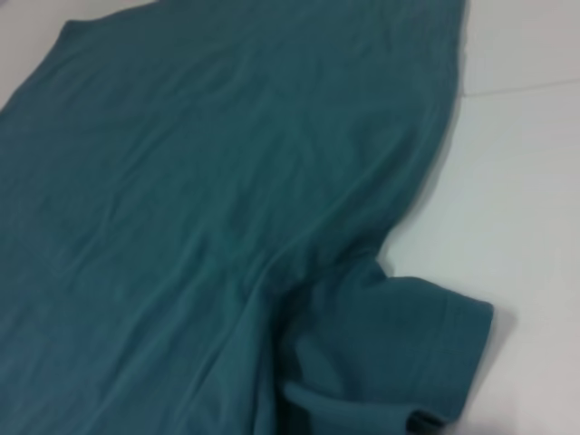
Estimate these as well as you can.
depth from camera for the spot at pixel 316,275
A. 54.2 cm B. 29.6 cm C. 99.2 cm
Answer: B
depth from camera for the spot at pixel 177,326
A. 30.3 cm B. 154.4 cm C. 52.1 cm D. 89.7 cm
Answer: A
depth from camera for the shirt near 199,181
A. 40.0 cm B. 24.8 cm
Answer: A
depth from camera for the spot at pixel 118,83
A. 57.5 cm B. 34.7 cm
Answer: A
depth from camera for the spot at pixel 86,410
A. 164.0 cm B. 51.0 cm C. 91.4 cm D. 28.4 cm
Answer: D
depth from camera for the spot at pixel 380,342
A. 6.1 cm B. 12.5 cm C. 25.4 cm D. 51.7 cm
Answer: C
